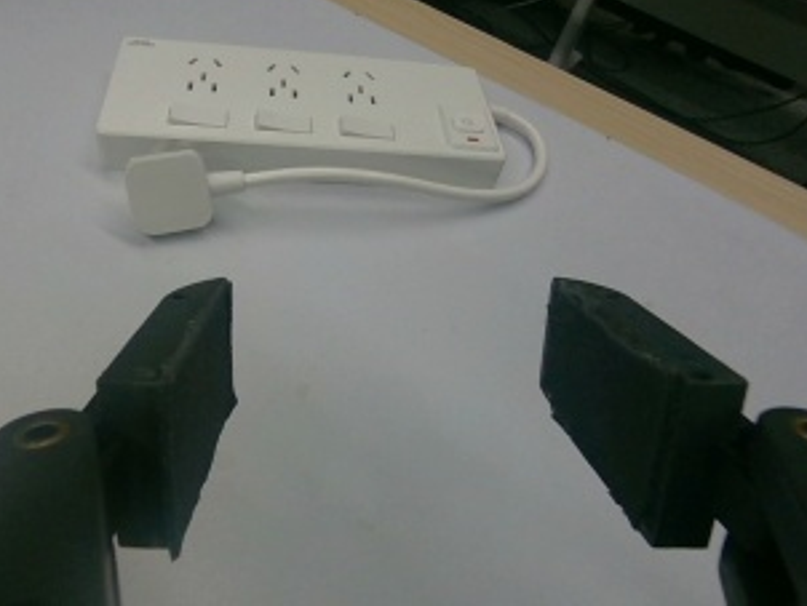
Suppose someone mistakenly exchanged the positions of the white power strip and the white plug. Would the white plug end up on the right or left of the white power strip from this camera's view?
right
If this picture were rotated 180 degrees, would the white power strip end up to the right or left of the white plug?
left
